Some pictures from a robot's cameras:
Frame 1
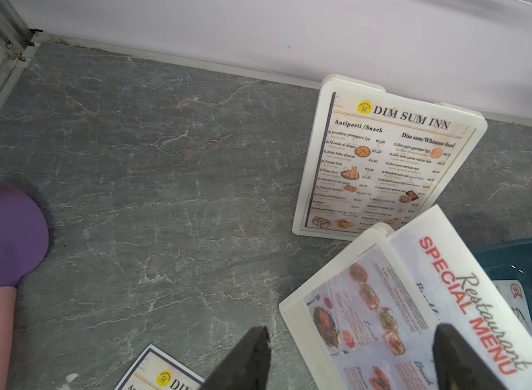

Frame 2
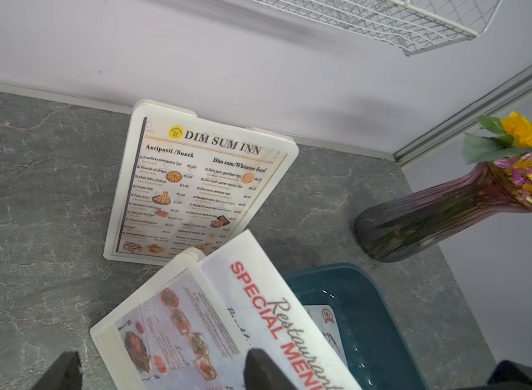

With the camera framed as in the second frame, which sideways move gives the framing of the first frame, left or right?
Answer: left
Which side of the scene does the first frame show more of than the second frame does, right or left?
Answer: left
